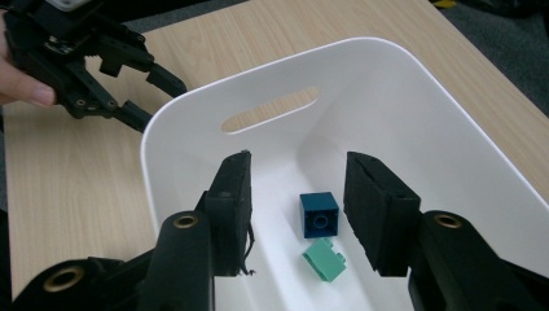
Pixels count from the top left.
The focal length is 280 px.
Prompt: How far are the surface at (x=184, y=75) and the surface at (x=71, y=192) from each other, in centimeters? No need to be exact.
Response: 19

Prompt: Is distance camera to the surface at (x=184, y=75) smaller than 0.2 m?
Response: nope

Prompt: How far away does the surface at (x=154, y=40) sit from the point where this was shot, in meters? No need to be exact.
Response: 0.39

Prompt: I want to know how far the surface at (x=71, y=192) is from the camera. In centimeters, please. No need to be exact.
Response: 30

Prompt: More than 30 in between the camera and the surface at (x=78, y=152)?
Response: nope

